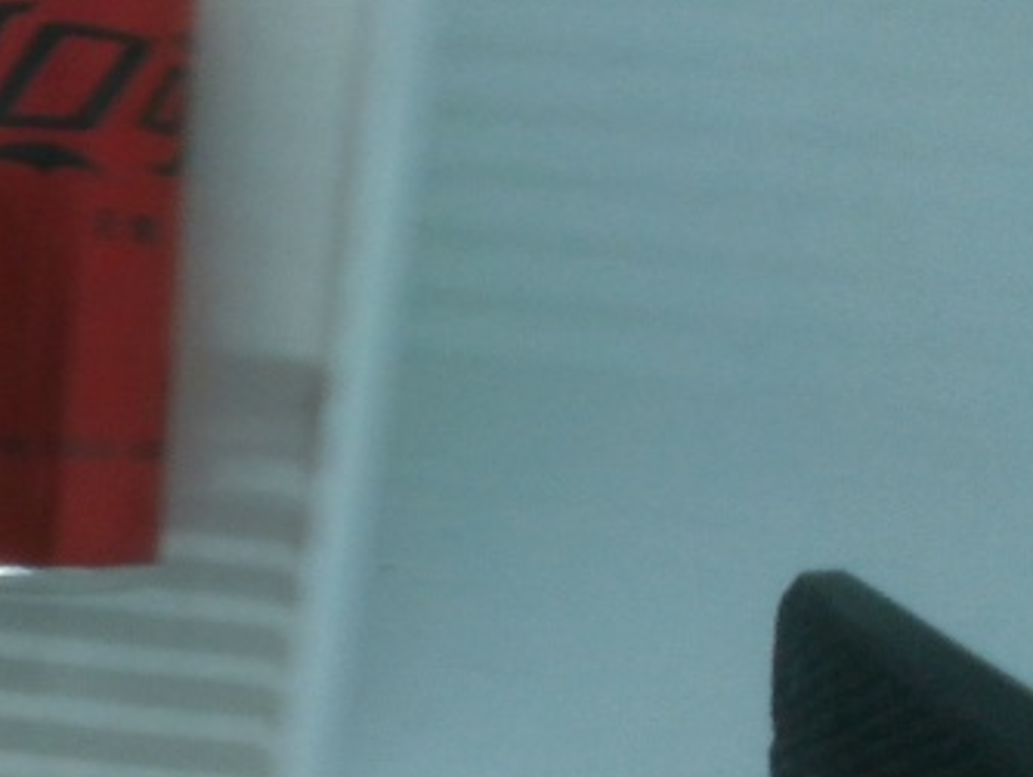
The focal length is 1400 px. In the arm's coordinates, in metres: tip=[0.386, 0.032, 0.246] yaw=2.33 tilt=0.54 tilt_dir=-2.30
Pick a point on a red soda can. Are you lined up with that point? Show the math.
Red soda can: pixel (51, 246)
Going straight down, the gripper lands at: (405, 599)
Gap right in the image ~ -0.066 m
Gap up in the image ~ 0.075 m
Image right, in the arm's axes = (cos(yaw), sin(yaw)) = (cos(2.33), sin(2.33)) = (-0.688, 0.725)
Image up, in the arm's axes = (-sin(yaw), cos(yaw)) = (-0.725, -0.688)
Move = gap right * image right + gap up * image up = -0.066 * (-0.688, 0.725) + 0.075 * (-0.725, -0.688) = (-0.009, -0.099) m
Target = tip + move = (0.386, 0.032) + (-0.009, -0.099) = (0.377, -0.067) m
Length of the move = sqrt((-0.009)**2 + (-0.099)**2) = 0.099 m
Lined up (within 0.02 m)? 0.099 >= 0.02, so no
